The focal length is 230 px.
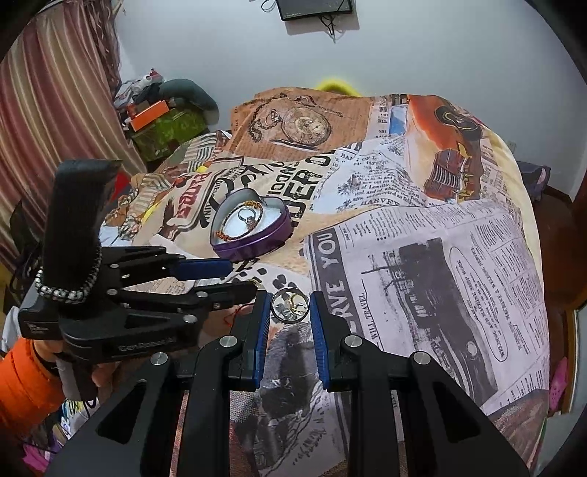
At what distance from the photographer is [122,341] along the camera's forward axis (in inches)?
3.18

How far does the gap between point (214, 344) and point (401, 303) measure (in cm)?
15.4

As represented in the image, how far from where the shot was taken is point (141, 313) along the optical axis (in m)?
0.100

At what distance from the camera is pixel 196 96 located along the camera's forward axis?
127.7 cm

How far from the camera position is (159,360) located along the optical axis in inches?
2.48

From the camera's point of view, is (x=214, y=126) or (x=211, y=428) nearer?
(x=211, y=428)

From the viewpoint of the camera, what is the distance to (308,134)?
1.730 feet

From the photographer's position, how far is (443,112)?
43.3 centimetres

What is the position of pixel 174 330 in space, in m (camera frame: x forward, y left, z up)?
(0.097, 0.055, -0.043)

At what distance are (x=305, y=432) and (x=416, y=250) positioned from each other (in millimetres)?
185

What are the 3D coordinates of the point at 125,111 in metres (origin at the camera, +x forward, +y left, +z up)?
(1.180, 1.226, 0.997)

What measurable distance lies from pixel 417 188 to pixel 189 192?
14.39 inches

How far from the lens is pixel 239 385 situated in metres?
0.065

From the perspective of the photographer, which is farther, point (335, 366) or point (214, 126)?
point (214, 126)

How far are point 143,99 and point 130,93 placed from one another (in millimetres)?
353

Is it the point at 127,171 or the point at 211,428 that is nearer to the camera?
the point at 211,428

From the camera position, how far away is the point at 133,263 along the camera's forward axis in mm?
150

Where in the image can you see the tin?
[257, 247]

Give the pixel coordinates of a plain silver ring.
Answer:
(290, 303)
